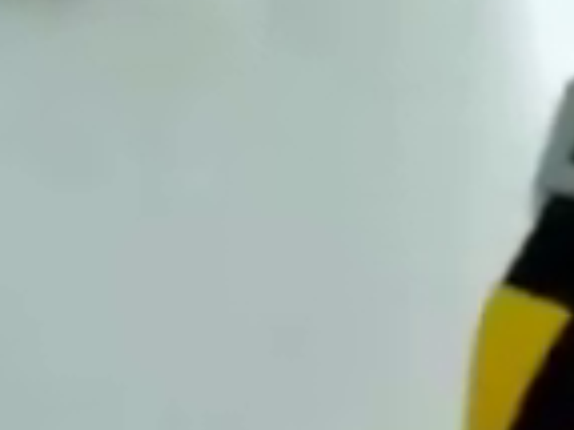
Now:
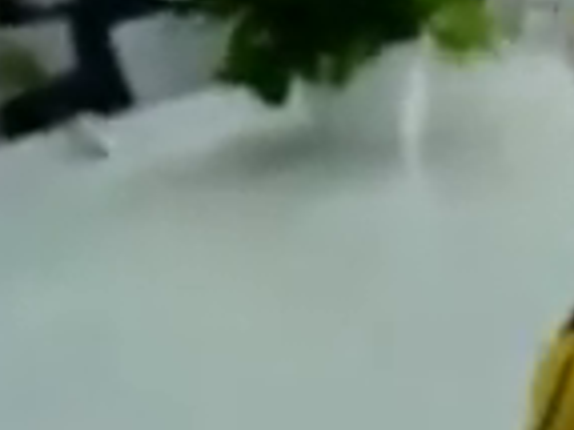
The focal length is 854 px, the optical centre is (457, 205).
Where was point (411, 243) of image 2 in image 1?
[253, 28]
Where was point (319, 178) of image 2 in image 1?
out of view
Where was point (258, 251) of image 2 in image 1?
[34, 65]
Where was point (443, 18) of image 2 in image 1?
out of view
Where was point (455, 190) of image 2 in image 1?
out of view
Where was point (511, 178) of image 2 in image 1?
out of view
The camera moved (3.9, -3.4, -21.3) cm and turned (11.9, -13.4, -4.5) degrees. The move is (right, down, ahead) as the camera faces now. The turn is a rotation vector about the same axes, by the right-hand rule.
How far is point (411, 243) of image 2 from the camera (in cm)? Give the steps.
Match in image 1: (253, 28)
Lens distortion: too large to triangulate
Estimated depth ≈ 69.1 cm
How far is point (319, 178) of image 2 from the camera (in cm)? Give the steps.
Match in image 1: out of view, so can't triangulate
Estimated depth ≈ 90.0 cm
